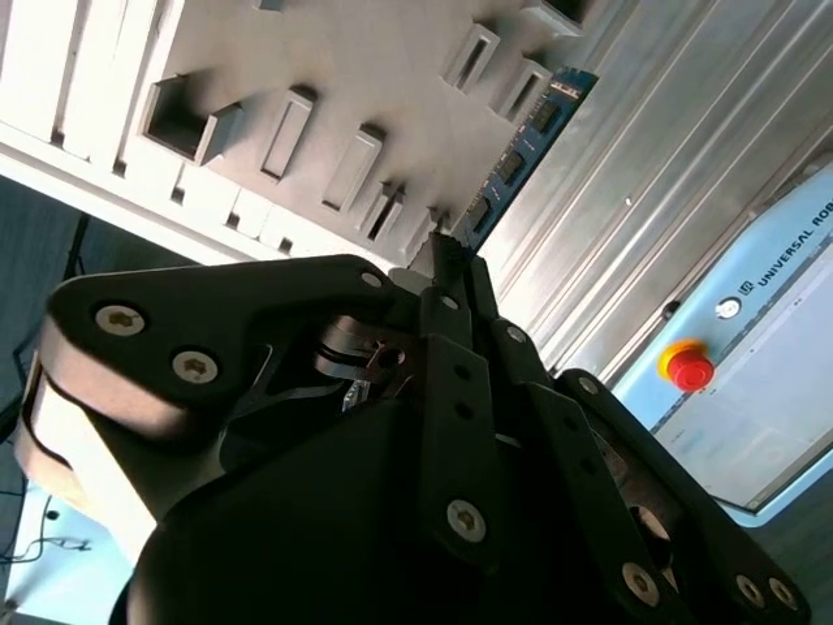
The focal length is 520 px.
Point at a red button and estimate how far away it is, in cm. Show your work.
Location: (690, 367)
Endpoints: (675, 355), (705, 385)
Span in pixels = √((705 - 675)² + (385 - 355)²) = 42 px
True span ≈ 3.0 cm
Depth = focal length × true span / span in pixels = 520 × 3.0 / 42 = 37.1 cm
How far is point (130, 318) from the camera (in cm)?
7.8
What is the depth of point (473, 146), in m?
0.331
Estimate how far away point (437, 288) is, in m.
0.130
